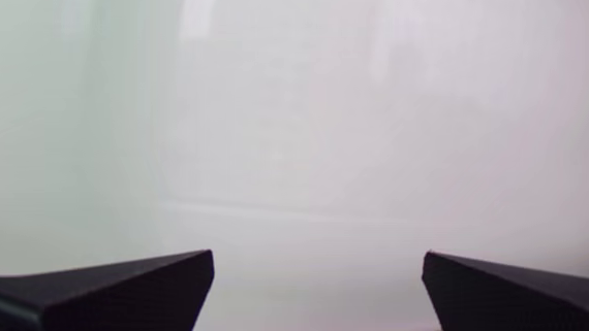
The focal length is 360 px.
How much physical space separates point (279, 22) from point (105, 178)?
1.068 feet

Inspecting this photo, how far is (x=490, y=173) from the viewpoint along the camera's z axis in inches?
23.16

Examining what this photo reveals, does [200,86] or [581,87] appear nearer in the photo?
[200,86]

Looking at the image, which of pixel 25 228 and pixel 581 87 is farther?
pixel 581 87

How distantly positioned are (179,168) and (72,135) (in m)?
0.167

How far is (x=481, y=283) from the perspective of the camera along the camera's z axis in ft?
0.230

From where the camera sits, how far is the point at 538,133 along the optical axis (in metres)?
0.588

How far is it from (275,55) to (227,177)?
18.2 cm

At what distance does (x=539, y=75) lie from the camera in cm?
55.0

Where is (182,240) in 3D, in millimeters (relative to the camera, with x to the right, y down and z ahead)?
(-170, 113, 513)

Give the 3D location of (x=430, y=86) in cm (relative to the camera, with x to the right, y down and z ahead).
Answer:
(20.8, -12.4, 51.5)

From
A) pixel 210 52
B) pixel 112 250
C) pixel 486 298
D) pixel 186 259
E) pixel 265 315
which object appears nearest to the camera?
pixel 486 298

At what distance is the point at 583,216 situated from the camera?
2.308ft

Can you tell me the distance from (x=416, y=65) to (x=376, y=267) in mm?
346

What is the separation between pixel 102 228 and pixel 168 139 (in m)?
0.179

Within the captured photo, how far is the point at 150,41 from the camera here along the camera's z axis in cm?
42.2

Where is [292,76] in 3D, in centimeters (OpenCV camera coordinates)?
(-0.3, -12.0, 47.4)

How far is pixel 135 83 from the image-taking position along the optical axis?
0.434 meters

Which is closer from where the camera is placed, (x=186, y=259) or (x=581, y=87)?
(x=186, y=259)

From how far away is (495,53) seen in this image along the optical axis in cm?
51.9

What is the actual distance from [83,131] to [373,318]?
59.5 centimetres

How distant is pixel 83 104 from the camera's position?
42.6cm

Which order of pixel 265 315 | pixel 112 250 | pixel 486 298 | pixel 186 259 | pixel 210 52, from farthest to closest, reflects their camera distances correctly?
pixel 265 315 → pixel 112 250 → pixel 210 52 → pixel 186 259 → pixel 486 298
